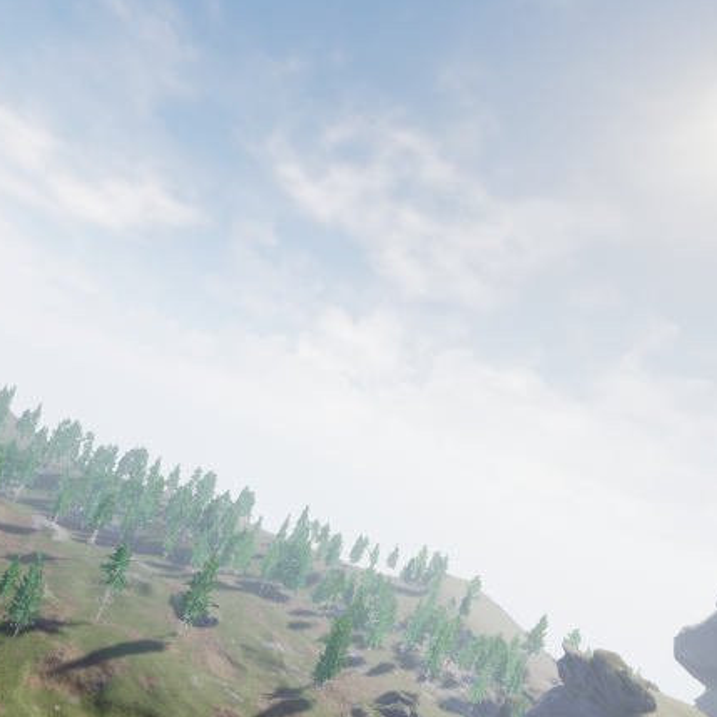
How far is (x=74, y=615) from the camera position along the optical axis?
70429 mm

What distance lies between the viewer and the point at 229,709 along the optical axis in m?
64.1

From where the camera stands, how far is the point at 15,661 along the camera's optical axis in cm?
5578

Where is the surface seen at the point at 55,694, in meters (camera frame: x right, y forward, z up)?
(-35.99, 55.69, -40.03)

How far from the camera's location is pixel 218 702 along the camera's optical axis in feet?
214

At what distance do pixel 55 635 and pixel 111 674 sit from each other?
9324mm

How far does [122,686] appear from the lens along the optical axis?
60.3 metres

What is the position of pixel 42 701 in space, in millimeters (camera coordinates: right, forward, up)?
(-36357, 53641, -39503)

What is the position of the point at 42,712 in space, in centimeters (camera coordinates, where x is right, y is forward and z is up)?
(-3511, 5168, -3945)

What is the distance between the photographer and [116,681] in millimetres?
60613

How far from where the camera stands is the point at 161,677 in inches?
2548

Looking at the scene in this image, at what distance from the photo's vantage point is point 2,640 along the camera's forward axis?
188 feet

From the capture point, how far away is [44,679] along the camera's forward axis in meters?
56.6
